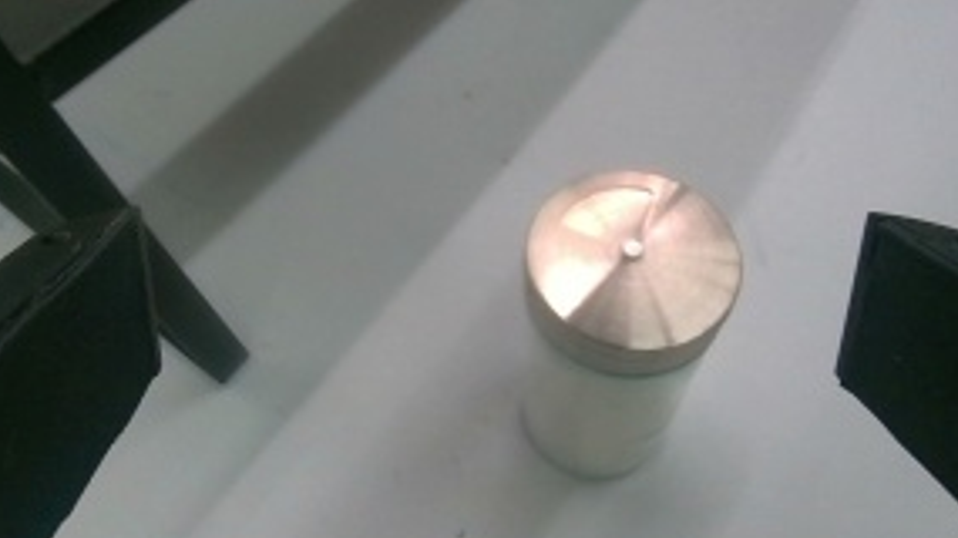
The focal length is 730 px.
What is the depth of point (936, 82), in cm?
26.5
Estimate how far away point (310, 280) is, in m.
0.243
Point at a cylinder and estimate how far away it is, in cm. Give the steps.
Position in the image: (636, 253)
Edge pixels: (532, 321), (717, 328)
Size in the image = √((717 - 532)² + (328 - 321)²) = 185 px
Actual size ≈ 3.3 cm
Depth = focal length × actual size / size in the image = 730 × 3.3 / 185 = 13.0 cm
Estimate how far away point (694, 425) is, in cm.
20.2
